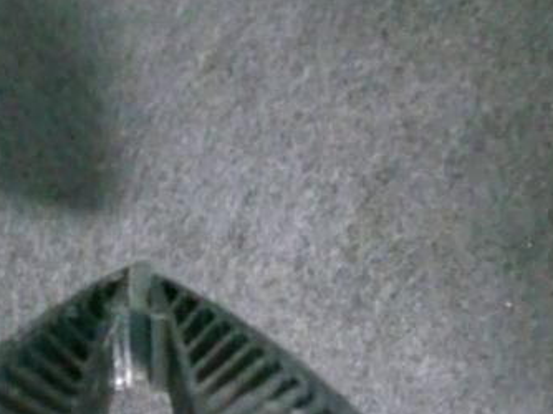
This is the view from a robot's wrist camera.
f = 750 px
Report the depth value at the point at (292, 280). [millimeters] 140 millimeters.
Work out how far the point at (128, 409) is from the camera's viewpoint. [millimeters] 147 millimeters.
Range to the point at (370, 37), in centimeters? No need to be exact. 13 centimeters.
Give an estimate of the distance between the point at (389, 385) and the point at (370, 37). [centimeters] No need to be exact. 7 centimeters.
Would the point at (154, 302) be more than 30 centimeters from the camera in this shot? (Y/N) N.
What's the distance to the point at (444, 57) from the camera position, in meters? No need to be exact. 0.13 meters.
